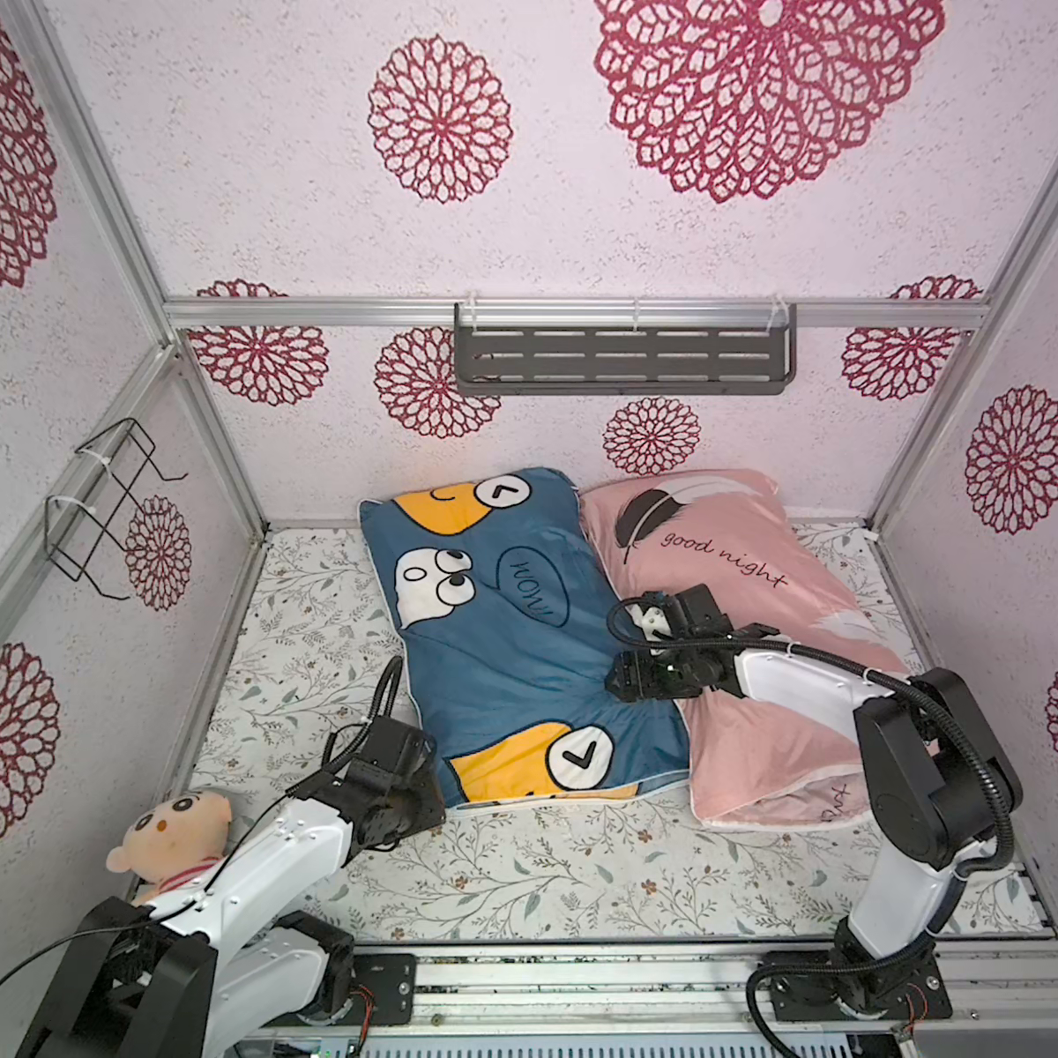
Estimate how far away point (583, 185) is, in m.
0.836
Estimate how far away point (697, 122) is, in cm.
78.6
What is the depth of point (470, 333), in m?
0.954
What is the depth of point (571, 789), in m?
0.906
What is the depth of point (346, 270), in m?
0.918
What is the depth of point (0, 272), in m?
0.678
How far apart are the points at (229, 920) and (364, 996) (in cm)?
36.0
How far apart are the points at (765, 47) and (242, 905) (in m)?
0.986
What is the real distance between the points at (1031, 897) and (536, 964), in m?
0.635
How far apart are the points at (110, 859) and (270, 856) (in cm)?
41.2
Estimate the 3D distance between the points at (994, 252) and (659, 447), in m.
0.535
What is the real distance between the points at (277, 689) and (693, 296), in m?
0.857
